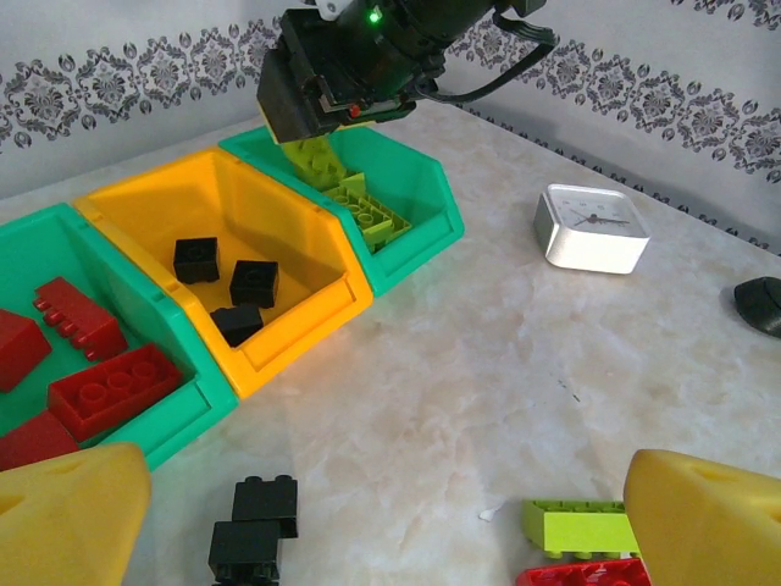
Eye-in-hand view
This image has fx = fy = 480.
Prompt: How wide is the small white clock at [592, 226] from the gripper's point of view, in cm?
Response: 9.9

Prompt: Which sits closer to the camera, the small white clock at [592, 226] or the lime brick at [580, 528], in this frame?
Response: lime brick

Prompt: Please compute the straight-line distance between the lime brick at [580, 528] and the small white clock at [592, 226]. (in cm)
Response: 27.5

